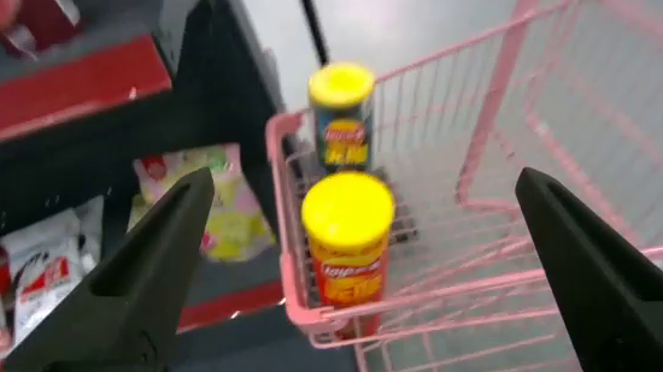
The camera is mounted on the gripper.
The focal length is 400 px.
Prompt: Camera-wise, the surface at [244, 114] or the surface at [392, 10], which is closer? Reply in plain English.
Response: Should be the surface at [244, 114].

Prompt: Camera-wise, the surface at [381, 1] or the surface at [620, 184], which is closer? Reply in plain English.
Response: Should be the surface at [620, 184].

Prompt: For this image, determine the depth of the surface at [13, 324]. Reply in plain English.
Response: About 26.7 inches.

